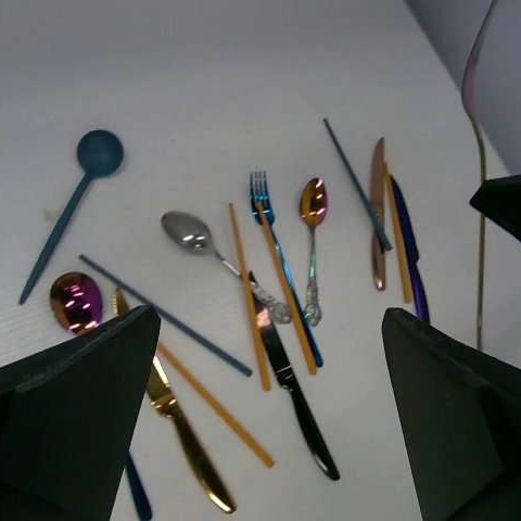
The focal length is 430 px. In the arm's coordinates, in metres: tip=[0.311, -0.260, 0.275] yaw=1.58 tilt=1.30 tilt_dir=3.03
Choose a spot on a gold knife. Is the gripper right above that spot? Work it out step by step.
Gold knife: pixel (176, 418)
Going straight down, the gripper lands at: (158, 389)
Offset right in the picture ~ 0.018 m
Offset up in the picture ~ -0.023 m
Picture right, in the arm's axes = (cos(yaw), sin(yaw)) = (cos(1.58), sin(1.58)) = (-0.009, 1.000)
Picture up, in the arm's axes = (-sin(yaw), cos(yaw)) = (-1.000, -0.009)
Move = offset right * picture right + offset up * picture up = 0.018 * (-0.009, 1.000) + (-0.023) * (-1.000, -0.009) = (0.023, 0.018) m
Goal = tip + move = (0.311, -0.260) + (0.023, 0.018) = (0.334, -0.242) m
Length of the move = sqrt(0.023**2 + 0.018**2) = 0.029 m
Lined up (within 0.02 m)? 0.029 >= 0.02, so no
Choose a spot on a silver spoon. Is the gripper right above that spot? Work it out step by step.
Silver spoon: pixel (187, 230)
Going straight down, the gripper lands at: (158, 389)
Offset right in the picture ~ 0.006 m
Offset up in the picture ~ 0.146 m
Picture right, in the arm's axes = (cos(yaw), sin(yaw)) = (cos(1.58), sin(1.58)) = (-0.009, 1.000)
Picture up, in the arm's axes = (-sin(yaw), cos(yaw)) = (-1.000, -0.009)
Move = offset right * picture right + offset up * picture up = 0.006 * (-0.009, 1.000) + 0.146 * (-1.000, -0.009) = (-0.146, 0.005) m
Goal = tip + move = (0.311, -0.260) + (-0.146, 0.005) = (0.165, -0.255) m
Length of the move = sqrt((-0.146)**2 + 0.005**2) = 0.146 m
Lined up (within 0.02 m)? 0.146 >= 0.02, so no
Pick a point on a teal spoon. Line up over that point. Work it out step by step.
Teal spoon: pixel (94, 154)
Going straight down, the gripper lands at: (158, 389)
Offset right in the picture ~ -0.086 m
Offset up in the picture ~ 0.202 m
Picture right, in the arm's axes = (cos(yaw), sin(yaw)) = (cos(1.58), sin(1.58)) = (-0.009, 1.000)
Picture up, in the arm's axes = (-sin(yaw), cos(yaw)) = (-1.000, -0.009)
Move = offset right * picture right + offset up * picture up = -0.086 * (-0.009, 1.000) + 0.202 * (-1.000, -0.009) = (-0.201, -0.088) m
Goal = tip + move = (0.311, -0.260) + (-0.201, -0.088) = (0.110, -0.348) m
Length of the move = sqrt((-0.201)**2 + (-0.088)**2) = 0.219 m
Already lined up (within 0.02 m)? 0.219 >= 0.02, so no
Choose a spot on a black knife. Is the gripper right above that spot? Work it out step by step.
Black knife: pixel (295, 402)
Going straight down, the gripper lands at: (158, 389)
Offset right in the picture ~ 0.128 m
Offset up in the picture ~ -0.004 m
Picture right, in the arm's axes = (cos(yaw), sin(yaw)) = (cos(1.58), sin(1.58)) = (-0.009, 1.000)
Picture up, in the arm's axes = (-sin(yaw), cos(yaw)) = (-1.000, -0.009)
Move = offset right * picture right + offset up * picture up = 0.128 * (-0.009, 1.000) + (-0.004) * (-1.000, -0.009) = (0.003, 0.128) m
Goal = tip + move = (0.311, -0.260) + (0.003, 0.128) = (0.314, -0.132) m
Length of the move = sqrt(0.003**2 + 0.128**2) = 0.128 m
Lined up (within 0.02 m)? 0.128 >= 0.02, so no
